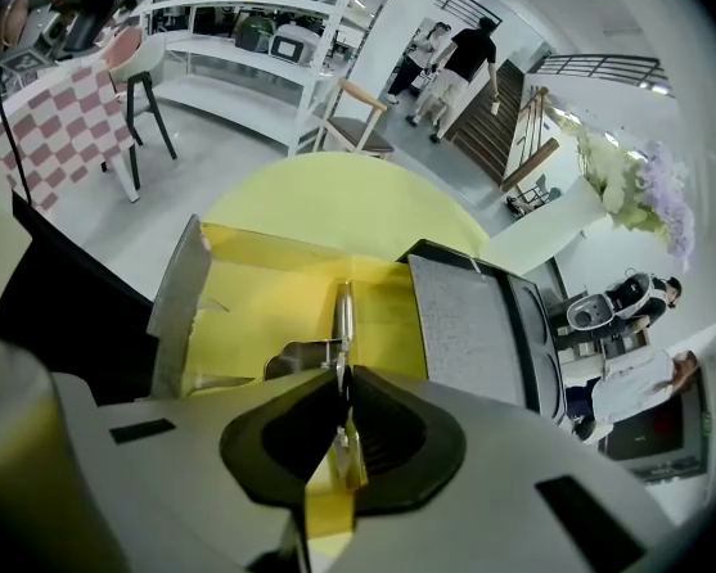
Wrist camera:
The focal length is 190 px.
please estimate depth for point [429, 132]
[mm] Digits only. Answer: 2522
I need the depth offset of point [428, 211] relative to point [478, 379], please. [mm] Digits only. Answer: 212
Quick one: depth of the container located at [179, 305] in mm? Digits only. Answer: 103
Where along the depth axis is point [304, 109], counting from the camera in mm? Digits only. Answer: 910
